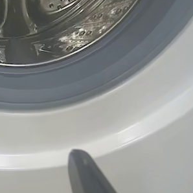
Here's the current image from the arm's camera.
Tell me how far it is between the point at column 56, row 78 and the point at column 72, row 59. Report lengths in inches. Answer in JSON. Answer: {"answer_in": 1.0}
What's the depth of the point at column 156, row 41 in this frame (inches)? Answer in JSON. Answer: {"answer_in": 12.0}
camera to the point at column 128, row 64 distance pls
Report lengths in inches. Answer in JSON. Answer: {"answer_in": 12.5}
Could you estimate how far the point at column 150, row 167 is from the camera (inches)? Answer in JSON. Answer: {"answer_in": 15.1}
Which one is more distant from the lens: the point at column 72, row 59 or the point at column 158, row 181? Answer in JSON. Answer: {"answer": "point at column 158, row 181"}
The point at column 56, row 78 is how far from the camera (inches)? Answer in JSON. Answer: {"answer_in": 12.6}
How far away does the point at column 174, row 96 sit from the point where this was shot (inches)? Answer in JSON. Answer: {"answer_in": 13.7}
